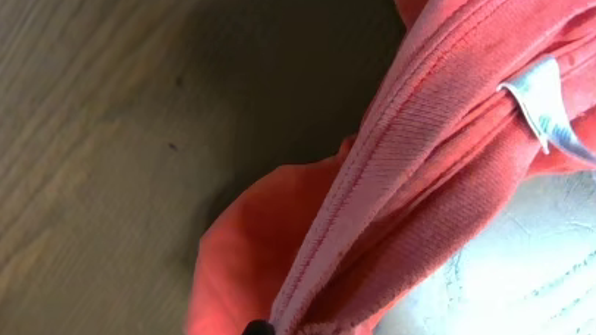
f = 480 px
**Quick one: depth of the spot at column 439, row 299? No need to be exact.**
Approximately 262 mm

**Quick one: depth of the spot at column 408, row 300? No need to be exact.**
Approximately 266 mm

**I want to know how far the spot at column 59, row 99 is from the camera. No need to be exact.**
Approximately 294 mm

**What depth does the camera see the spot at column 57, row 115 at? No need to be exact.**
Approximately 295 mm

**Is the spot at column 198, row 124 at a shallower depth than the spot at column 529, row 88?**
No

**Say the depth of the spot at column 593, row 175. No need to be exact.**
Approximately 242 mm

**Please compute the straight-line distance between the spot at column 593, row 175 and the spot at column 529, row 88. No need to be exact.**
Approximately 95 mm

